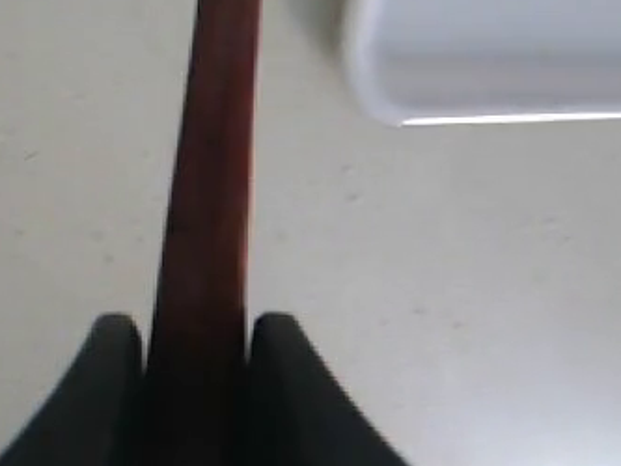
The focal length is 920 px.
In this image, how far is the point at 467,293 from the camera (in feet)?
1.213

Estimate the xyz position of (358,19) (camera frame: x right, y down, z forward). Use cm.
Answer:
(1.5, -6.7, 28.8)

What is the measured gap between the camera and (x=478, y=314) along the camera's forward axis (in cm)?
37.8

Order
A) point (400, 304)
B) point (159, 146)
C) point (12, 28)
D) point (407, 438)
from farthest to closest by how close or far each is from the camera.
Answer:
point (407, 438), point (400, 304), point (159, 146), point (12, 28)

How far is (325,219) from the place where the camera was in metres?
0.323

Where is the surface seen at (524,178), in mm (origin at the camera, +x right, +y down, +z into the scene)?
(80, -21, 358)

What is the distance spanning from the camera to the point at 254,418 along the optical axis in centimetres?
10.4

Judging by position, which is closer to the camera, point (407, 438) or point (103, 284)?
point (103, 284)

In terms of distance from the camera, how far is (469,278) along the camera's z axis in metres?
0.367

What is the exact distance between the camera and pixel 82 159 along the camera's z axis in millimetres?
272

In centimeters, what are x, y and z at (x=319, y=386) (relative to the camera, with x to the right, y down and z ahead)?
(0.1, 1.6, 10.0)

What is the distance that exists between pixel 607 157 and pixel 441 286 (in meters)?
0.082

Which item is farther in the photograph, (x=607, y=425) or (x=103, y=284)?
(x=607, y=425)

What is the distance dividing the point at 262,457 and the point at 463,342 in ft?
0.946

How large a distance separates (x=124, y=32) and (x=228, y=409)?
17.9cm

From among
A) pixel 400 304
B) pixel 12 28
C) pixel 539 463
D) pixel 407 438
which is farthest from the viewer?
pixel 539 463

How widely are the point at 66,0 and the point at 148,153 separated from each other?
0.055 m

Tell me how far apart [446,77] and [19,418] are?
182 millimetres

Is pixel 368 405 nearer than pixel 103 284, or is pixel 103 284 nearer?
pixel 103 284

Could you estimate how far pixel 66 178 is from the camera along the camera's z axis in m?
0.272

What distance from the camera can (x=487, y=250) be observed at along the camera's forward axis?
365 mm

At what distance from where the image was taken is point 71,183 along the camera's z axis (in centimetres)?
27.3

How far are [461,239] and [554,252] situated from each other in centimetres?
4.7
